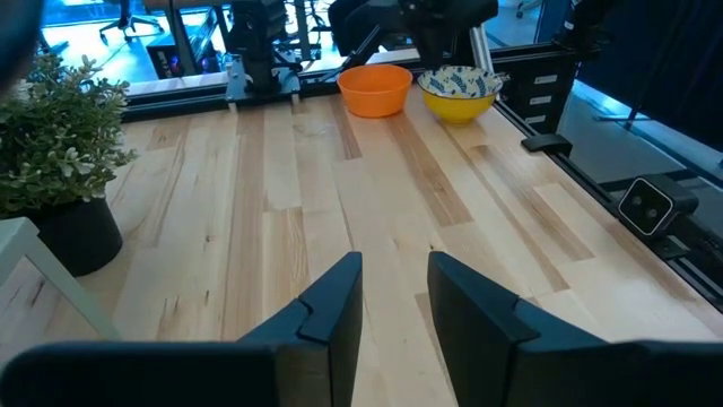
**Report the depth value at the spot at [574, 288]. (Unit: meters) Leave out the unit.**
0.315

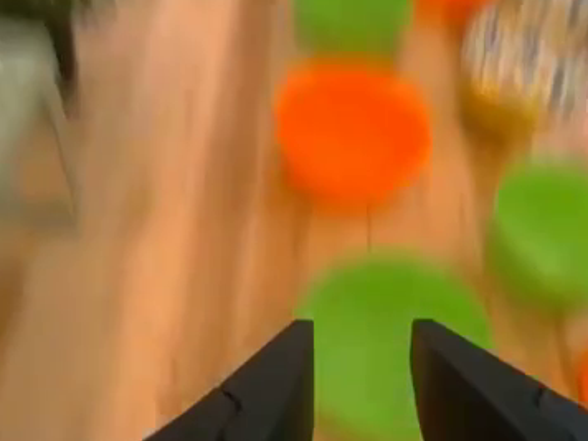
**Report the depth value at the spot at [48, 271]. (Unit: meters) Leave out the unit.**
0.338

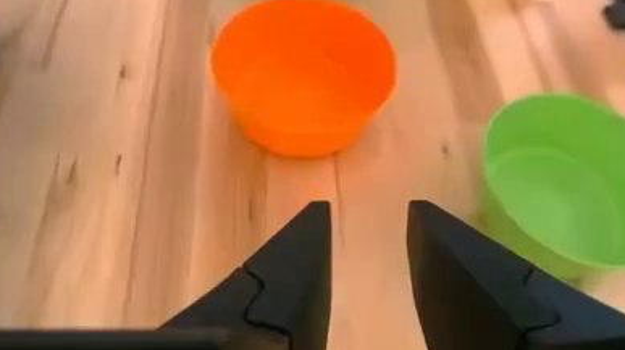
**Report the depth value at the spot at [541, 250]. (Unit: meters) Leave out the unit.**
0.287

